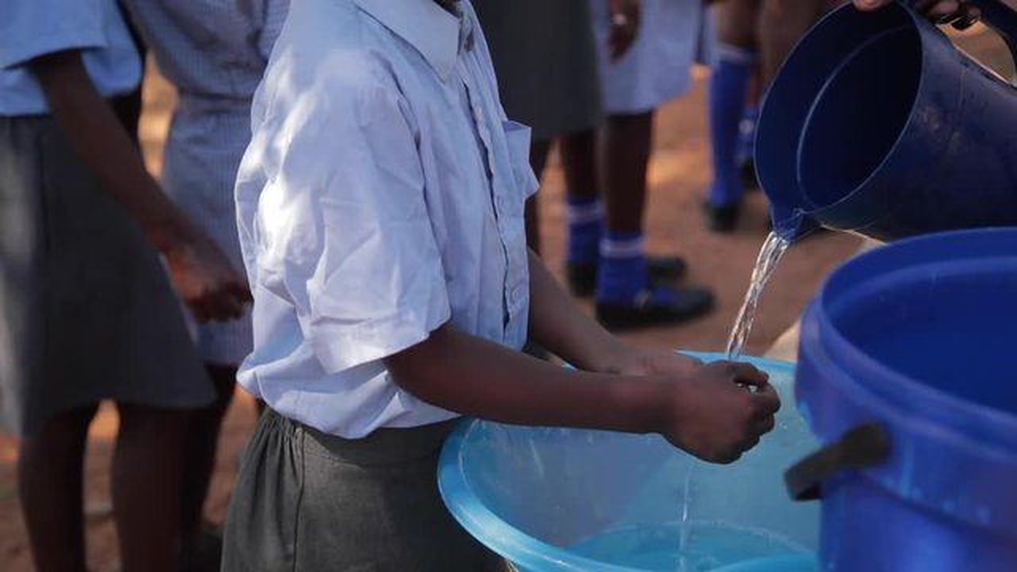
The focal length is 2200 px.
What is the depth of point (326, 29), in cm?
164.2
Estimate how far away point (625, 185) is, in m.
3.716
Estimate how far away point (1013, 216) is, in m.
1.729
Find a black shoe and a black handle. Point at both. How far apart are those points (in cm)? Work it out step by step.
Black shoe: at (655, 312), depth: about 383.0 cm
Black handle: at (836, 459), depth: about 131.1 cm
Difference in the image plane: about 8.4 cm
Depth difference = 383.0 - 131.1 = 251.9 cm
Total distance = sqrt(difference in the image plane^2 + depth difference^2) = sqrt(8.4^2 + 251.9^2) = 252.0 cm
